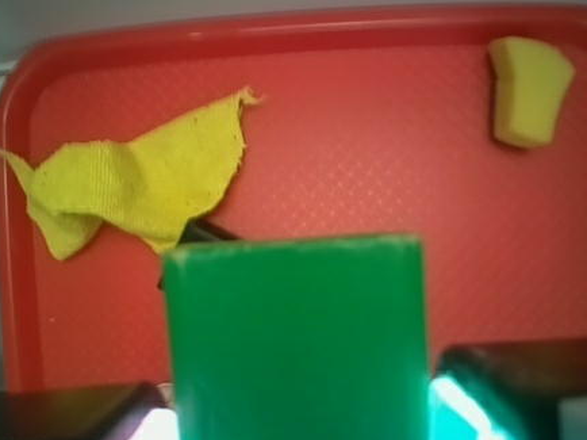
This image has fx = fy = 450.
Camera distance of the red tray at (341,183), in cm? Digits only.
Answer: 27.6
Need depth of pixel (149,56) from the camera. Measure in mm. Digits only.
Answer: 282
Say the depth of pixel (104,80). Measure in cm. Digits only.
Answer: 28.8
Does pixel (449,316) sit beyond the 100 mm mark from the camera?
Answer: yes
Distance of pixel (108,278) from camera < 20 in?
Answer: yes
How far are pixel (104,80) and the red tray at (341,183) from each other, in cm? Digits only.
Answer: 16.4
